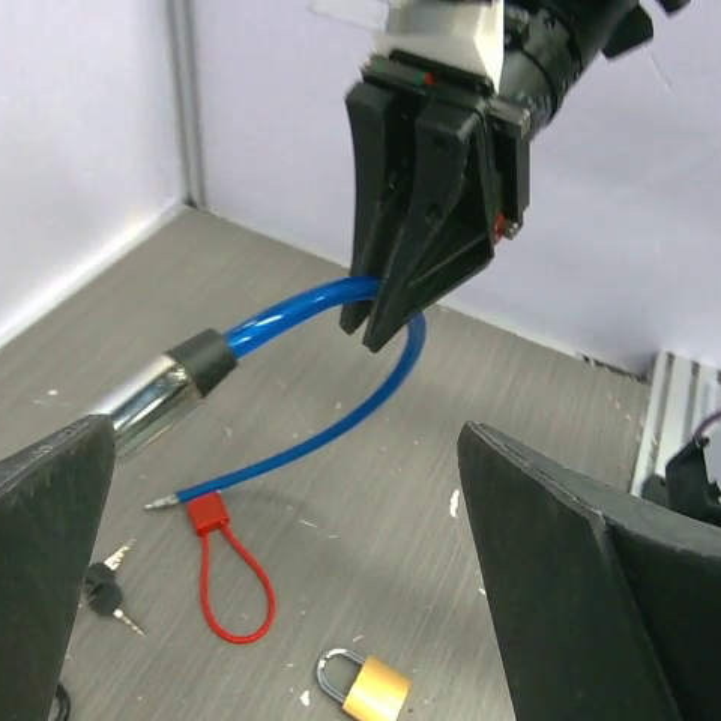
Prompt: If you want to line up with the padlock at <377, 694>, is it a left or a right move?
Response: right

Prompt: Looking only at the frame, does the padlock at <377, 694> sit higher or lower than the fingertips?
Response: lower

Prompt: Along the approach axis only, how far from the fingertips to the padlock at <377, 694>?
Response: 0.3 in

